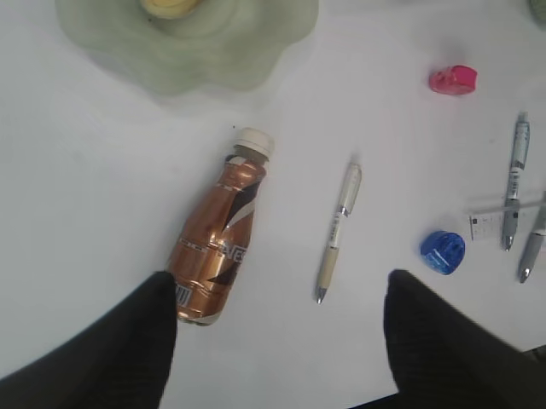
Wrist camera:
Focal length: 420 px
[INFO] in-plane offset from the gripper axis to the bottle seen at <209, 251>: left 5.4 cm, then down 8.9 cm
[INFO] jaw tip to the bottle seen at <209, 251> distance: 21.4 cm
